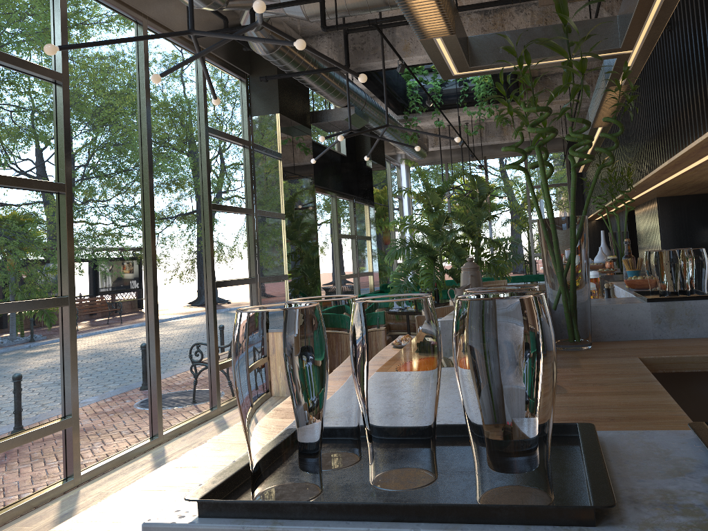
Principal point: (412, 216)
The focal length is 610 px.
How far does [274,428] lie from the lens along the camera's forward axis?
636mm

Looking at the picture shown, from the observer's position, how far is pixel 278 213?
7275 millimetres

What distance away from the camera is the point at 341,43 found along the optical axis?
7995 mm

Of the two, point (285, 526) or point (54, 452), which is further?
point (54, 452)

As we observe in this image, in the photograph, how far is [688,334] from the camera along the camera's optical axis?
2491 mm

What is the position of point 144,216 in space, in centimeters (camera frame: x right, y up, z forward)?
(-236, 0, 539)

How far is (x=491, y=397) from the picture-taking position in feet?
1.91

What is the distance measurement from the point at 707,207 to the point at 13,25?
7723mm

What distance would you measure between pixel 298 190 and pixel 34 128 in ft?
12.0

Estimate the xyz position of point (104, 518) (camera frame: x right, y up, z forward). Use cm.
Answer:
(-52, -51, 103)

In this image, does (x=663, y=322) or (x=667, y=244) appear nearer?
(x=663, y=322)

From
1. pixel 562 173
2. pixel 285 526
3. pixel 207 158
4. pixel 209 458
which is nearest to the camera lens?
pixel 285 526

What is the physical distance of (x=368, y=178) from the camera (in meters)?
11.2

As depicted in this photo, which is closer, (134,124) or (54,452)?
(54,452)

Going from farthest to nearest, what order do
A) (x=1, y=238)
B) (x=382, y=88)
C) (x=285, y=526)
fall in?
(x=382, y=88) → (x=1, y=238) → (x=285, y=526)

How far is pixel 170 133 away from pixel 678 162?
4519 mm

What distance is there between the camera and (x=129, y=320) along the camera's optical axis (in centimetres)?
510

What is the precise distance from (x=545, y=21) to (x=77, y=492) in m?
6.63

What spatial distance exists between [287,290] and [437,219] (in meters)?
4.26

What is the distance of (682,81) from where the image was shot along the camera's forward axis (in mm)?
4153

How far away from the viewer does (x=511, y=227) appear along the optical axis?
14854mm

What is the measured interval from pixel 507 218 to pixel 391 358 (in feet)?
47.3

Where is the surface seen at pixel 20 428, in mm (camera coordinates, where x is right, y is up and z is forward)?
(-2541, -1374, 3980)
